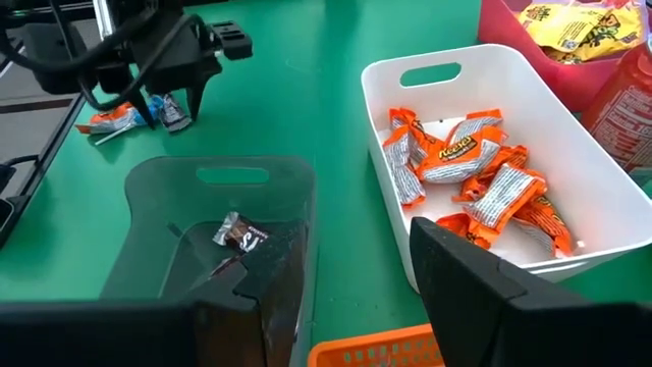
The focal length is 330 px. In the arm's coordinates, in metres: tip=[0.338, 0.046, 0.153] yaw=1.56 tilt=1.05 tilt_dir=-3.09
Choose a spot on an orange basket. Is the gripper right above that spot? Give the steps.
Orange basket: at (403, 347)
Spot straight below the gripper: (363, 349)
Gap right in the image ≈ 0.023 m
Gap up in the image ≈ -0.009 m
Image right, in the arm's axes = (cos(yaw), sin(yaw)) = (cos(1.56), sin(1.56)) = (0.011, 1.000)
Image up, in the arm's axes = (-sin(yaw), cos(yaw)) = (-1.000, 0.011)
Move = gap right * image right + gap up * image up = 0.023 * (0.011, 1.000) + (-0.009) * (-1.000, 0.011) = (0.009, 0.023) m
Target = tip + move = (0.338, 0.046) + (0.009, 0.023) = (0.347, 0.069) m
Length of the move = sqrt(0.009^2 + 0.023^2) = 0.025 m
Lined up (within 0.02 m)? 0.025 >= 0.02, so no
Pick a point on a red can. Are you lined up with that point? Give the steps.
Red can: at (616, 116)
Spot straight below the gripper: (363, 349)
Gap right in the image ≈ 0.184 m
Gap up in the image ≈ 0.123 m
Image right, in the arm's axes = (cos(yaw), sin(yaw)) = (cos(1.56), sin(1.56)) = (0.011, 1.000)
Image up, in the arm's axes = (-sin(yaw), cos(yaw)) = (-1.000, 0.011)
Move = gap right * image right + gap up * image up = 0.184 * (0.011, 1.000) + 0.123 * (-1.000, 0.011) = (-0.121, 0.185) m
Target = tip + move = (0.338, 0.046) + (-0.121, 0.185) = (0.217, 0.231) m
Length of the move = sqrt((-0.121)^2 + 0.185^2) = 0.221 m
Lined up (within 0.02 m)? 0.221 >= 0.02, so no
